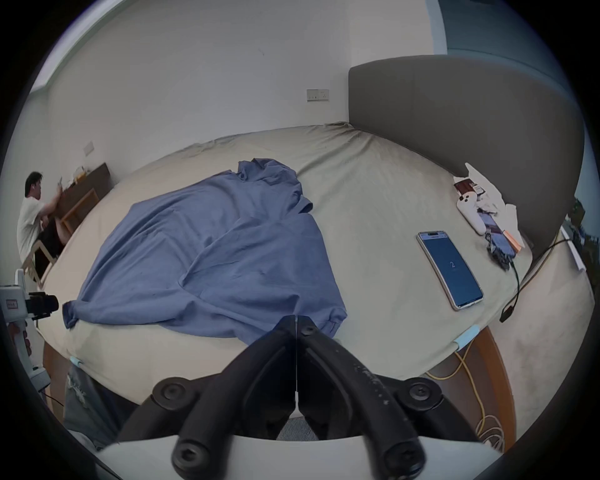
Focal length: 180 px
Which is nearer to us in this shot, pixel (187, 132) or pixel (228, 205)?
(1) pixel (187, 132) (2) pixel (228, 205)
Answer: (2)
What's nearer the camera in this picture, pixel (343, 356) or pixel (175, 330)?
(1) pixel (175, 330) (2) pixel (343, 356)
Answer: (2)
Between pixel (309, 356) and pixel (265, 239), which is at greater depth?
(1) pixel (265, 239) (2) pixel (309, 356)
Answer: (1)
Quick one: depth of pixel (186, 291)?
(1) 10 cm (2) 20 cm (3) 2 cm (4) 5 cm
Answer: (2)
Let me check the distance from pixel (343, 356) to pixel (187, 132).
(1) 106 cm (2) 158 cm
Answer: (2)
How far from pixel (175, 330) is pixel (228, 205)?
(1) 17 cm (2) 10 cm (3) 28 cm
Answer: (3)
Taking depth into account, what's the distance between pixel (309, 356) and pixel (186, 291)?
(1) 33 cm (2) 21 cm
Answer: (2)
